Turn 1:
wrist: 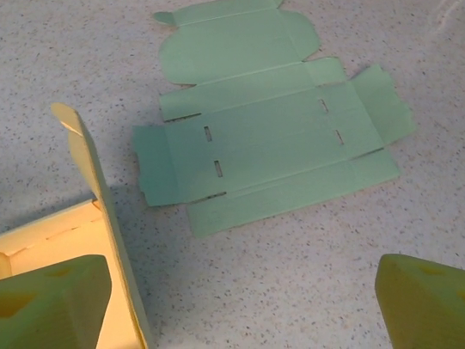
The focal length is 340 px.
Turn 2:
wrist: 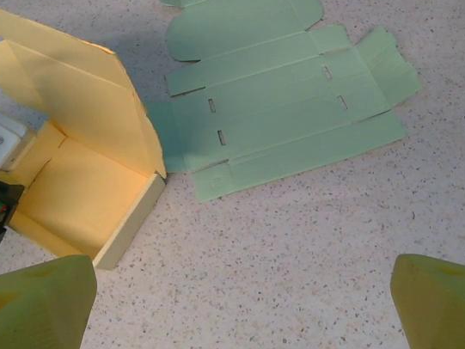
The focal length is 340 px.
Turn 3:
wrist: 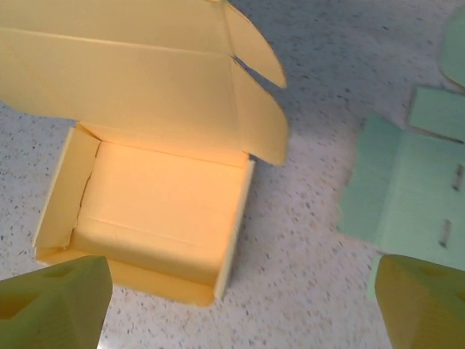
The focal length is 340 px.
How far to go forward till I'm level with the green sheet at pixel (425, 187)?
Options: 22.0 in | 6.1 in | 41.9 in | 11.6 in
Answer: 6.1 in
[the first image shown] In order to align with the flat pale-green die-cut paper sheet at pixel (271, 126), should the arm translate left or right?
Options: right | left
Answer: right
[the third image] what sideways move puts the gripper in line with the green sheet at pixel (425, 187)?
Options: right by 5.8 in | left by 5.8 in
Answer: right by 5.8 in
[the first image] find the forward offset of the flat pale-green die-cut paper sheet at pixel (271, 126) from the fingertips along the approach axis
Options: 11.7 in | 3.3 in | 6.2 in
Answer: 11.7 in
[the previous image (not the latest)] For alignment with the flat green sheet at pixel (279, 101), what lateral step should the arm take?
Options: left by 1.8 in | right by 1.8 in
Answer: right by 1.8 in
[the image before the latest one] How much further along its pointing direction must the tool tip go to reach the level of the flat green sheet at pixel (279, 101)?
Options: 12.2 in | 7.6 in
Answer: 12.2 in
